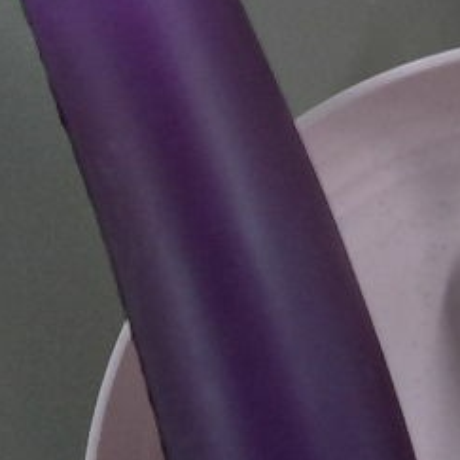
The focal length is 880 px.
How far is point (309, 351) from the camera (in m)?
0.12
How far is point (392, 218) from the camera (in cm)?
20.2
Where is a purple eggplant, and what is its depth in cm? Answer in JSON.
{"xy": [283, 430], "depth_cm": 12.0}
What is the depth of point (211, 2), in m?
0.13
